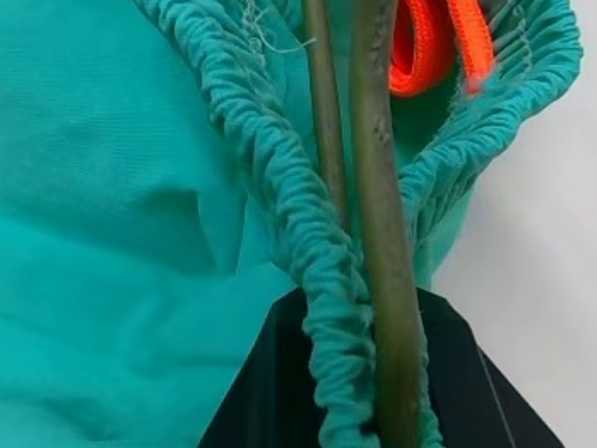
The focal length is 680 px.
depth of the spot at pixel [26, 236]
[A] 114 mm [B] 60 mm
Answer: A
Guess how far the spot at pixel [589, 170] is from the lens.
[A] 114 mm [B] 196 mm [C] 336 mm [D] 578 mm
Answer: B
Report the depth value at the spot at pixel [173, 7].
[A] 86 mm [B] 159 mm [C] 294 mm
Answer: A
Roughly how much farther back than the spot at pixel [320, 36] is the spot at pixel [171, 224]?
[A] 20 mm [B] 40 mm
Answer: A
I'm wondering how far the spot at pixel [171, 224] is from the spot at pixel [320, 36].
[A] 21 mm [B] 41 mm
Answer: B
